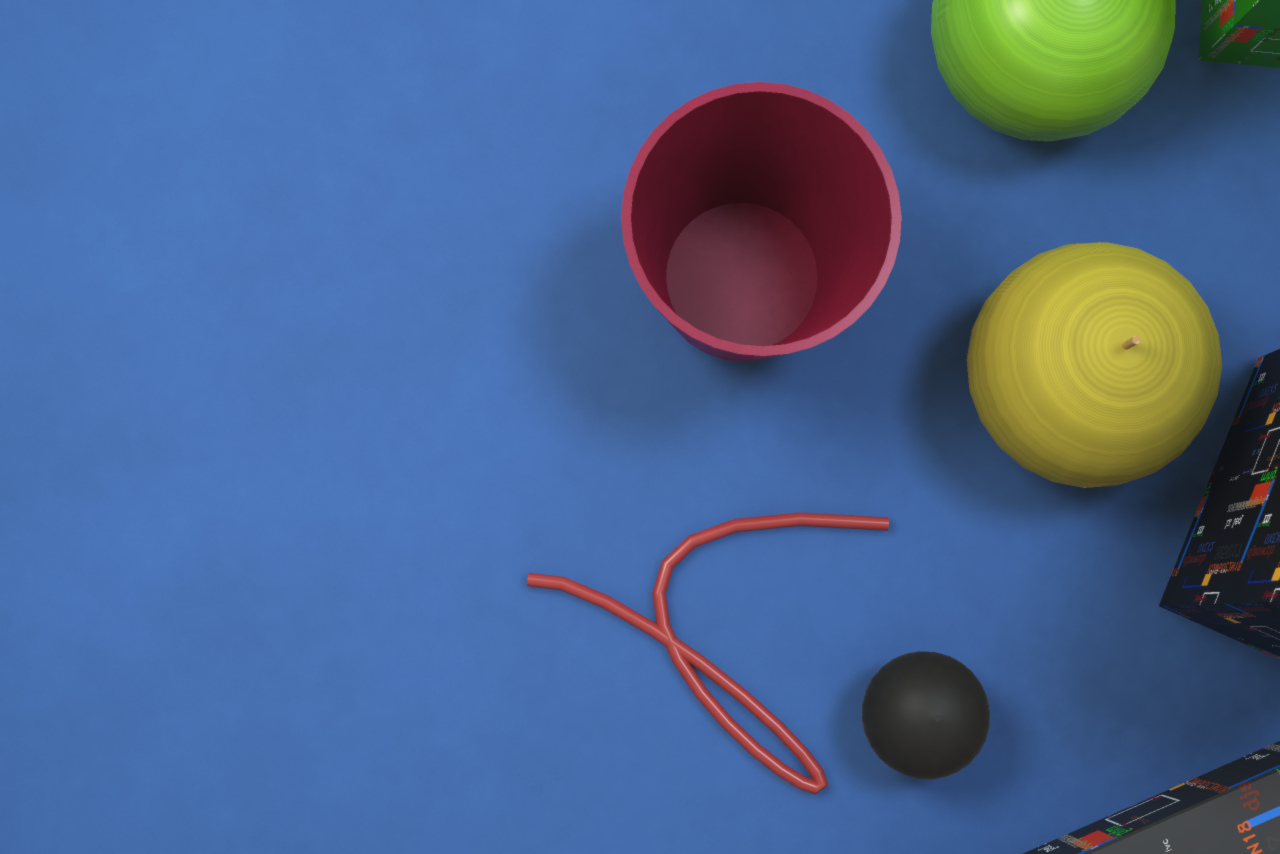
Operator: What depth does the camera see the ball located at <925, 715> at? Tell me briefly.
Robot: 52.8 cm or so.
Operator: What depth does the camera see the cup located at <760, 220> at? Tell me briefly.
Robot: 58.7 cm or so.
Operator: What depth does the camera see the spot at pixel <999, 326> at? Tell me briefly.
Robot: 53.0 cm or so.
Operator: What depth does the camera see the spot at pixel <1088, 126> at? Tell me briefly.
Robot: 55.2 cm or so.
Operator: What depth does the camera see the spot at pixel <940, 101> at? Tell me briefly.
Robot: 59.8 cm or so.
